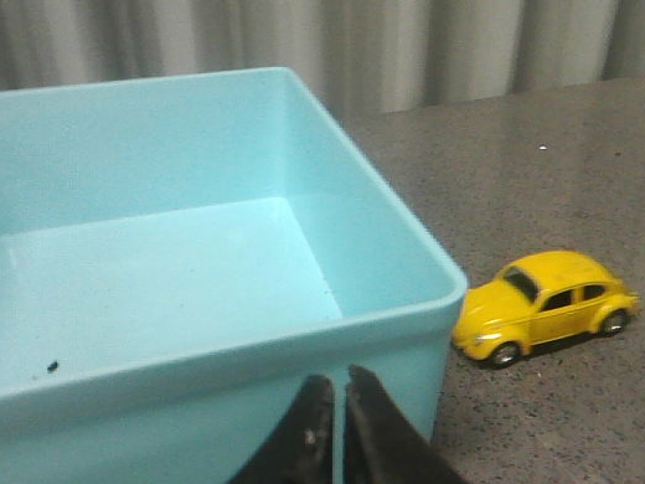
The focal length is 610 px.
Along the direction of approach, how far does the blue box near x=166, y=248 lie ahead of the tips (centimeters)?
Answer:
The blue box near x=166, y=248 is 31.4 centimeters ahead.
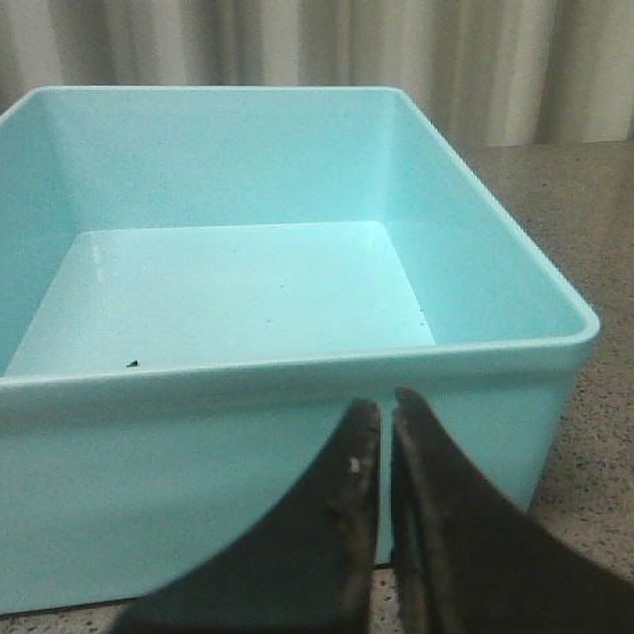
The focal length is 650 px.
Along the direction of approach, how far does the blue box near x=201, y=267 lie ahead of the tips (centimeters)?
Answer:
The blue box near x=201, y=267 is 30.9 centimeters ahead.
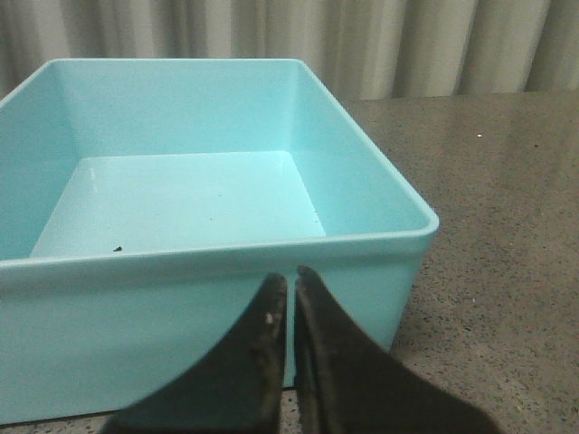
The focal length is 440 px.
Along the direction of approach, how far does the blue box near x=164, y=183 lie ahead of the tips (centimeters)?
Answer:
The blue box near x=164, y=183 is 30.8 centimeters ahead.
